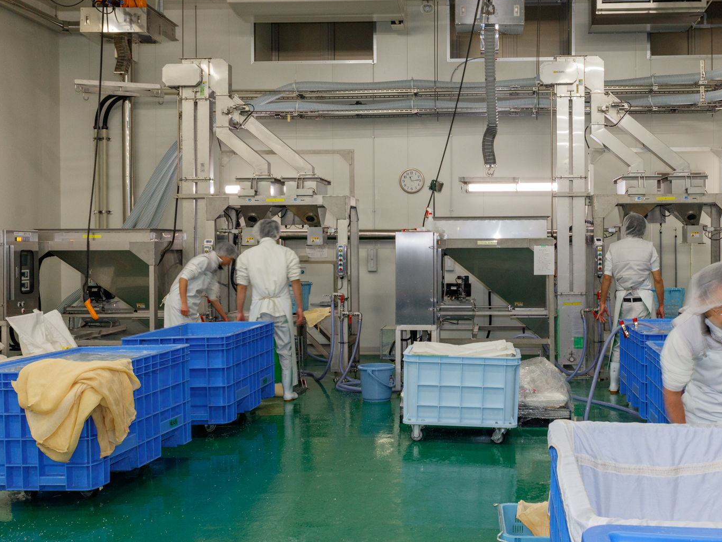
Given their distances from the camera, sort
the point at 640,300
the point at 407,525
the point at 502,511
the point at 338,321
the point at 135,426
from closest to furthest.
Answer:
the point at 502,511
the point at 407,525
the point at 135,426
the point at 640,300
the point at 338,321

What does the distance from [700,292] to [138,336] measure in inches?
153

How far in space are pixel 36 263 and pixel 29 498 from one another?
432 cm

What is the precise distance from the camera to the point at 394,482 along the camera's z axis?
4240 mm

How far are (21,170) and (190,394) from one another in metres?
5.19

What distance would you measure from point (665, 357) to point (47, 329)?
18.5ft

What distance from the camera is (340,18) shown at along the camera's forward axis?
28.2 ft

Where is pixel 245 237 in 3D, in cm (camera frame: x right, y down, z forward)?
(-119, -36, 762)

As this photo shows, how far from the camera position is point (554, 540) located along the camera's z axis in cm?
201

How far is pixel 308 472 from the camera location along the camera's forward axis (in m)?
4.49

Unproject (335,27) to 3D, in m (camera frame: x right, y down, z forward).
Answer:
(-0.30, -3.20, 9.14)

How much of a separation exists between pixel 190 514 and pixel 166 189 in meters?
5.87

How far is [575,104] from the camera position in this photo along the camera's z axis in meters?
6.99

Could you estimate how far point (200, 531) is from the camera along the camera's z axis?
3.63m

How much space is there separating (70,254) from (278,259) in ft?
9.37

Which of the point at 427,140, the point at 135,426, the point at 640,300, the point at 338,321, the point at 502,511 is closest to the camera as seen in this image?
the point at 502,511

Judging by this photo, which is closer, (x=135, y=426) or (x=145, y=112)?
(x=135, y=426)

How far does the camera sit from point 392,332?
8.37 metres

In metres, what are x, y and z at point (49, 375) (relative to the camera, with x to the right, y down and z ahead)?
(-1.55, 0.53, 3.77)

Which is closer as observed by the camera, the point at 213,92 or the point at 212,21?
the point at 213,92

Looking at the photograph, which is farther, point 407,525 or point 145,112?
point 145,112

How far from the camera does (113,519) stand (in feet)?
12.6

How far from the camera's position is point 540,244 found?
6678mm
